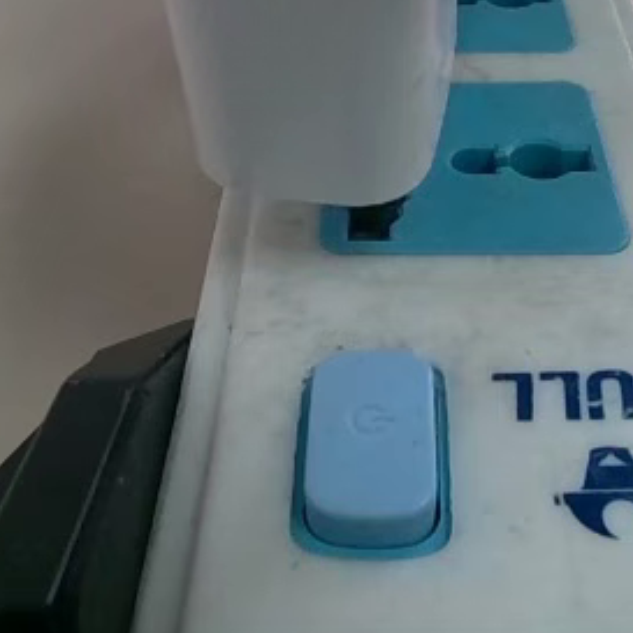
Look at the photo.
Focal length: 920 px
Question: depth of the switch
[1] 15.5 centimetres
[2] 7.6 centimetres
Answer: 2

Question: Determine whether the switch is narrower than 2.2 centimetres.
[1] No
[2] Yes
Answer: 2

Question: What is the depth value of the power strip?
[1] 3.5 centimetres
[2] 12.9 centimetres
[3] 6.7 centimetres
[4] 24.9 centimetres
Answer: 3

